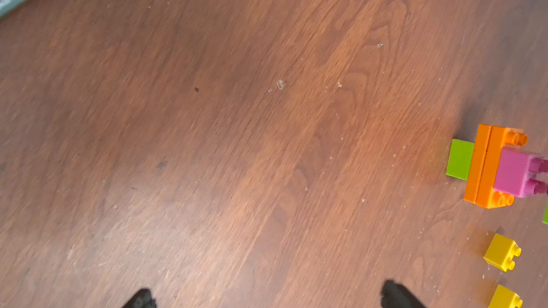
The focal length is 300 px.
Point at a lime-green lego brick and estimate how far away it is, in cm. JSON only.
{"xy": [460, 146], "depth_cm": 26.5}
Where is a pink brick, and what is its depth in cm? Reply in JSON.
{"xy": [521, 165], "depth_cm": 23.3}
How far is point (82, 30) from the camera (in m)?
0.13
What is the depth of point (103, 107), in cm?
13.6
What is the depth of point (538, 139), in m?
0.34
